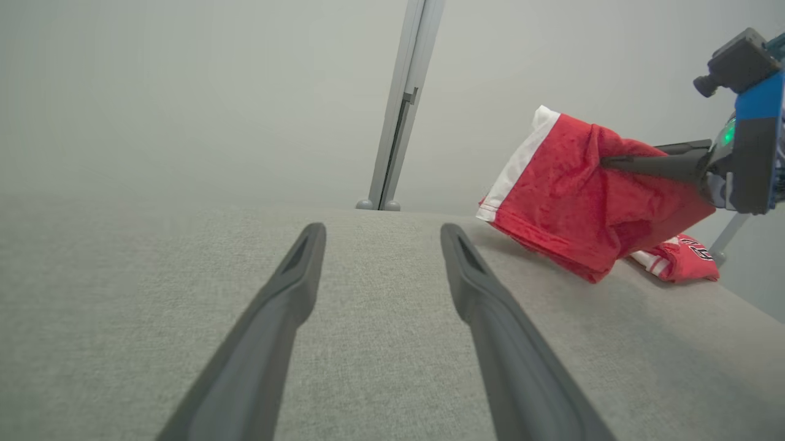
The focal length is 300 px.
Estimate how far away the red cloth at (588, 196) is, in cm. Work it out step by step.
Real size: about 16.9 cm
Edges: (516, 152), (662, 241)
Apparent size = sqrt((662 - 516)^2 + (241 - 152)^2) = 171 px
Depth = focal length * real size / apparent size = 300 * 16.9 / 171 = 29.6 cm
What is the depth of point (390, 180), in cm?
71.8
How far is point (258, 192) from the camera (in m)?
0.640
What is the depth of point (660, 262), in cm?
36.8
